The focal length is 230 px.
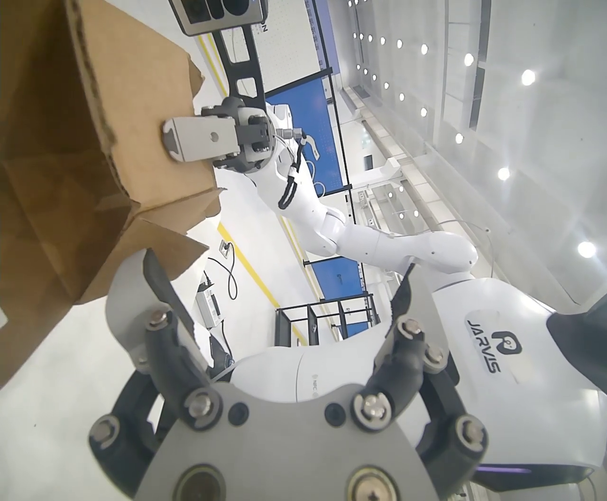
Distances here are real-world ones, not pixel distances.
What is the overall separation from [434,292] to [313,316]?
2226 millimetres

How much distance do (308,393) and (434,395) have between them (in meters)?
0.404

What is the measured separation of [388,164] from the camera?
570.7cm

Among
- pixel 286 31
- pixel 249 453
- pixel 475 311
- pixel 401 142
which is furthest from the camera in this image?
pixel 401 142

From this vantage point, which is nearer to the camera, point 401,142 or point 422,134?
point 422,134

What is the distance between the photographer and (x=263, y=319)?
228.4 centimetres

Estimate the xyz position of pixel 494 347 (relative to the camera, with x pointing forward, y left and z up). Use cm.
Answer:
(27.4, -26.2, -11.8)

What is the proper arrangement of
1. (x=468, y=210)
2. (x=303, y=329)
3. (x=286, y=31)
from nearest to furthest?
(x=286, y=31)
(x=303, y=329)
(x=468, y=210)

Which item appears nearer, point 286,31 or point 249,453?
point 249,453

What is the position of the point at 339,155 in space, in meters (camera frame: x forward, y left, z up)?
(2.996, -0.661, 1.315)

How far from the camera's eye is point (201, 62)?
6.773 ft

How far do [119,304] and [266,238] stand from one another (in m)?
2.780

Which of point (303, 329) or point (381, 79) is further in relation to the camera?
point (381, 79)

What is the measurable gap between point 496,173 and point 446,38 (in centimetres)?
262.3

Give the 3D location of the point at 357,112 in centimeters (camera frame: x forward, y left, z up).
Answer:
(604.0, -182.8, 387.4)

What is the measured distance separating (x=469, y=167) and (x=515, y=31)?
7.118 feet

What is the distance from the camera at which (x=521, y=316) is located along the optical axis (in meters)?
0.294

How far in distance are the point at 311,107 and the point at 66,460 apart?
3.137m

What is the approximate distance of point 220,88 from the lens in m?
2.363

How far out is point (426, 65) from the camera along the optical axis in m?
4.402

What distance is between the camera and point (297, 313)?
9.981ft

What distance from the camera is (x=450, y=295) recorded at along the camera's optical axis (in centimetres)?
36.6

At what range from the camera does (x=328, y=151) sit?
2.926m
